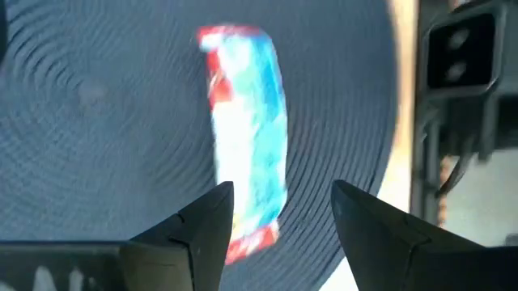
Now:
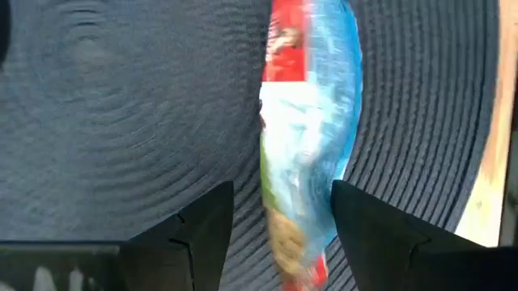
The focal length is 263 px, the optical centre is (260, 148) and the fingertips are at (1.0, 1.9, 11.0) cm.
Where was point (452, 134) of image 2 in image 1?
[366, 135]
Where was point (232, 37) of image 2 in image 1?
[183, 74]
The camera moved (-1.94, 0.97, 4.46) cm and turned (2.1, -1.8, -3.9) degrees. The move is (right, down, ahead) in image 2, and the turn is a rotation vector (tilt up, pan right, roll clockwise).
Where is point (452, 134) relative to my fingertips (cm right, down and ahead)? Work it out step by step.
Match in image 1: (366, 135)
Lens distortion: small
Corrected for the turn = (366, 135) rotated by (-2.1, 1.8, 3.9) degrees = (376, 152)
Disparity in x = 376 - 452 = -76 px
Pixels from centre = 376 - 260 = 116 px
Depth = (focal length × move right - pixels from centre × move ahead) / disparity = (263 × (-1.94) - 116 × 4.46) / (-76) = (-510.22 - 517.36) / (-76) = -1027.58 / (-76) = 13.5 cm
Right of the camera = (x - centre x) × depth / focal length = (452 - 260) × 13.5 / 263 = 9.9 cm
Down from the camera = (y - centre y) × depth / focal length = (134 - 148) × 13.5 / 263 = -0.7 cm
From the fingertips = (right, down, depth) - fingertips = (9.9, -0.7, 13.5) - (1.0, 1.9, 11.0) = (8.9, -2.6, 2.5) cm
Would the fingertips close on that exact spot? no
